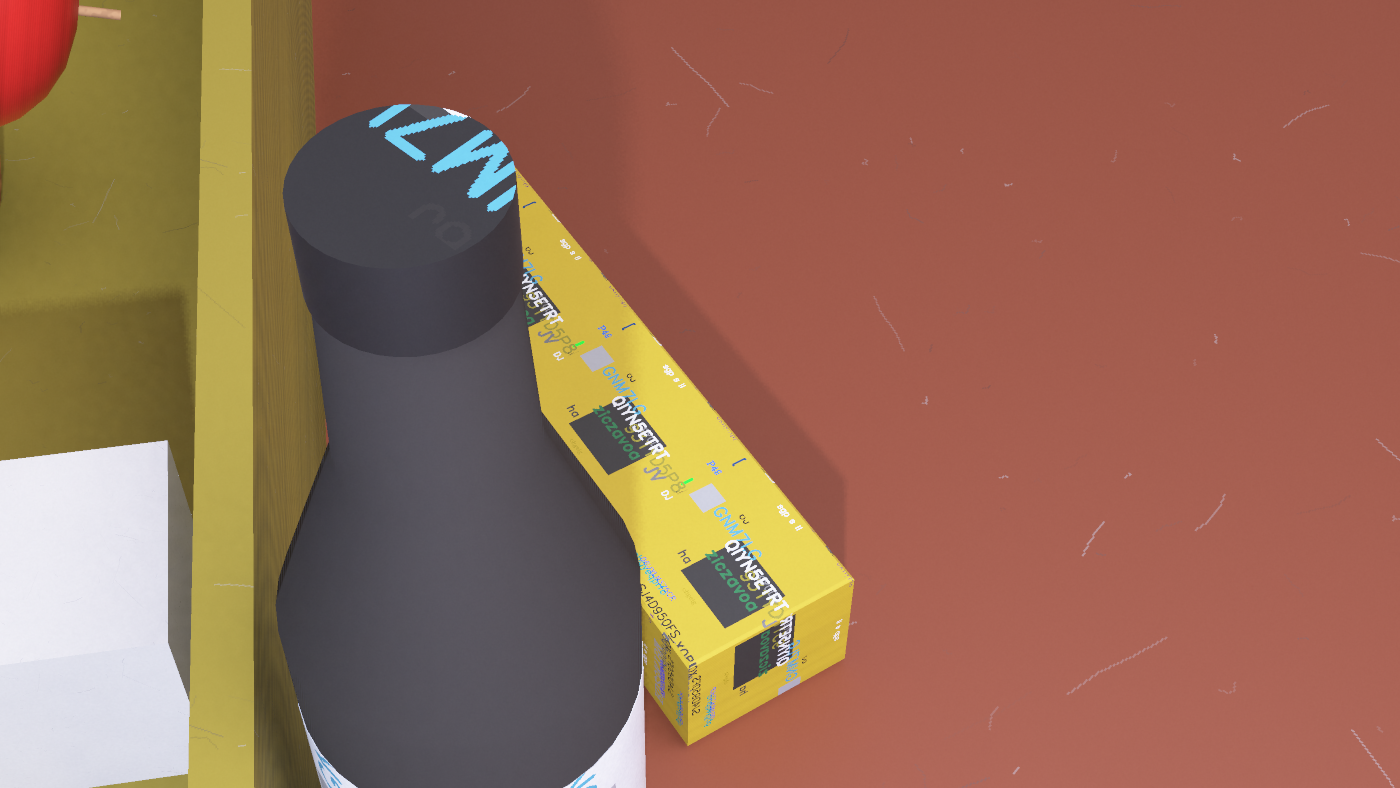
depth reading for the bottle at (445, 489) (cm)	29
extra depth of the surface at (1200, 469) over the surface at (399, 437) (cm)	25
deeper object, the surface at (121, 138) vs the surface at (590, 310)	surface at (121, 138)
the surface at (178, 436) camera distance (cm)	52
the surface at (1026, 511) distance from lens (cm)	51
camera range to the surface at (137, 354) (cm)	54
